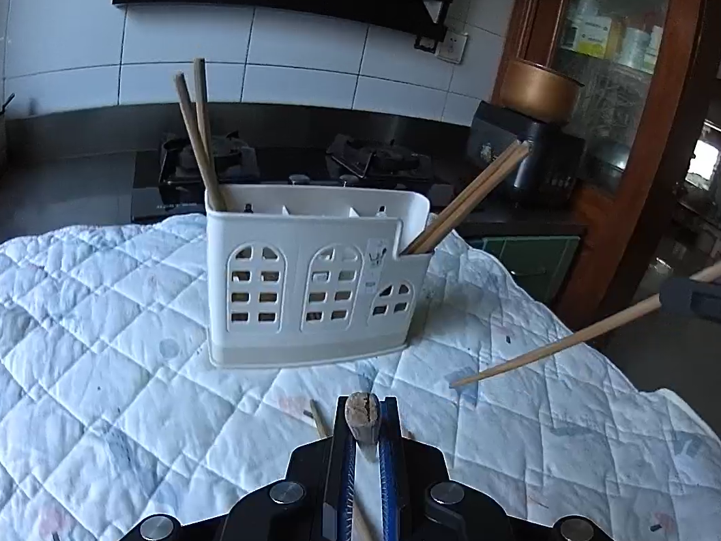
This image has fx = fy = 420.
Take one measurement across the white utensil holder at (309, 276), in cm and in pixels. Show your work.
Actual size ~ 15.7 cm
Opposite edges: (317, 185), (321, 363)
Apparent size = sqrt((321 - 317)**2 + (363 - 185)**2) = 178 px
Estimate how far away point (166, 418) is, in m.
0.29
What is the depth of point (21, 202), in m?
0.58
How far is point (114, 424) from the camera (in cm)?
27.2
